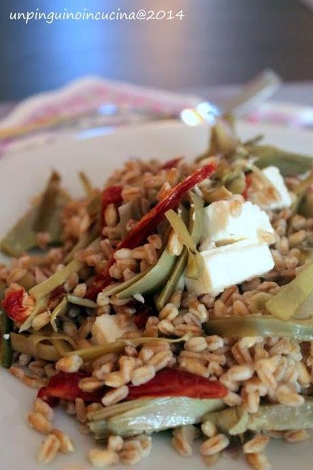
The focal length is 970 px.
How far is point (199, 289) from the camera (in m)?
0.29
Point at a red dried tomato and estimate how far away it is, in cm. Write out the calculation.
Location: (150, 223)
Edge pixels: (86, 296), (211, 163)
Size in the image = √((211 − 86)² + (296 − 163)²) = 183 px
True size ≈ 5.6 cm
Depth = focal length × true size / size in the image = 970 × 5.6 / 183 = 29.7 cm
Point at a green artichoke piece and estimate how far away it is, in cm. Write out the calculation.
Location: (156, 415)
Edge pixels: (90, 429), (222, 402)
Size in the image = √((222 − 90)² + (429 − 402)²) = 135 px
True size ≈ 3.7 cm
Depth = focal length × true size / size in the image = 970 × 3.7 / 135 = 26.6 cm
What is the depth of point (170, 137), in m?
0.42
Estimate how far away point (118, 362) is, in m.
0.27
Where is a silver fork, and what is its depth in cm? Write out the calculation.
Location: (237, 101)
Edge pixels: (184, 122), (281, 80)
Size in the image = √((281 − 184)² + (122 − 80)²) = 106 px
True size ≈ 5.1 cm
Depth = focal length × true size / size in the image = 970 × 5.1 / 106 = 46.7 cm
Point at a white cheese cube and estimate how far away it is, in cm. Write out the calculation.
Location: (231, 266)
Edge pixels: (186, 285), (269, 250)
Size in the image = √((269 − 186)² + (285 − 250)²) = 90 px
True size ≈ 2.7 cm
Depth = focal length × true size / size in the image = 970 × 2.7 / 90 = 29.1 cm
